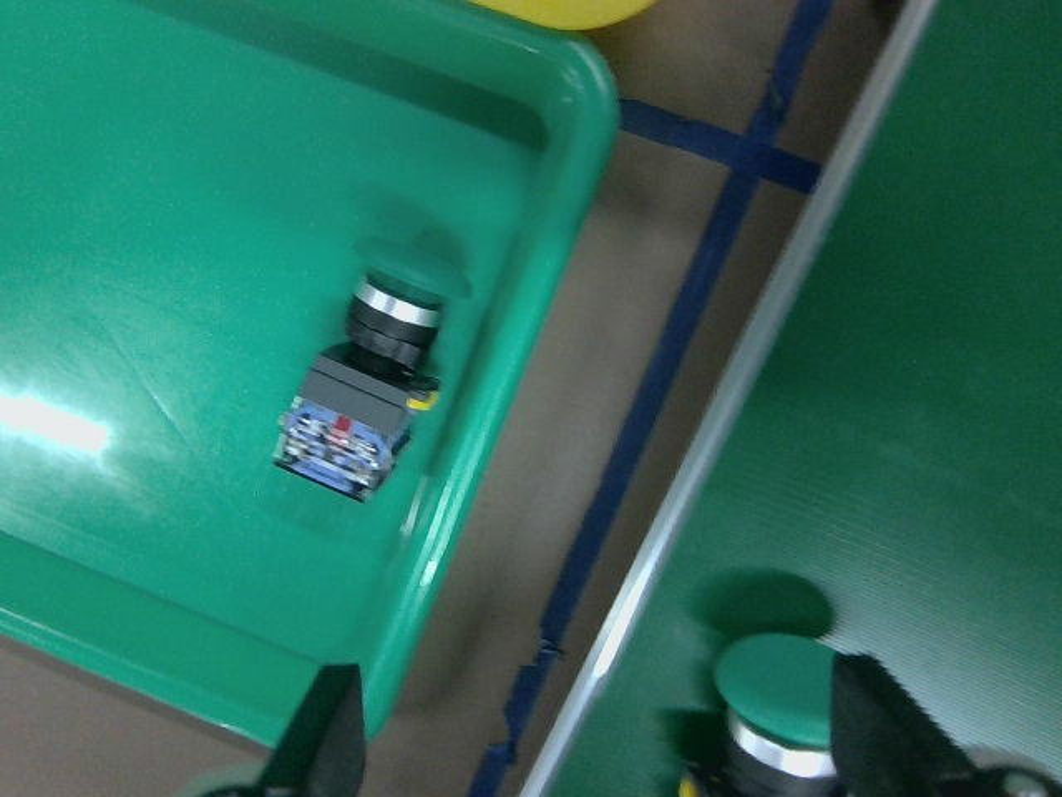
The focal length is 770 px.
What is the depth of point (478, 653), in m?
0.28
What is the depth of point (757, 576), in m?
0.20
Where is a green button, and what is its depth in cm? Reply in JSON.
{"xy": [772, 676], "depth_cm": 19.8}
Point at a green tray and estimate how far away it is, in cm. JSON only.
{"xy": [204, 156], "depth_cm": 26.1}
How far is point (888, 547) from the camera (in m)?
0.19
